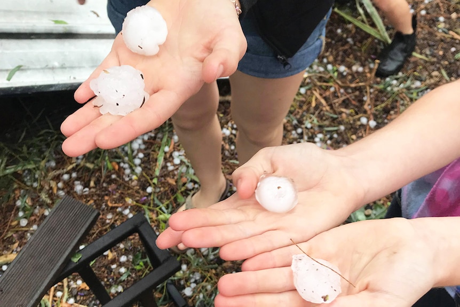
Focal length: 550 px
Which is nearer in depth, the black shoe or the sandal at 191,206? The sandal.
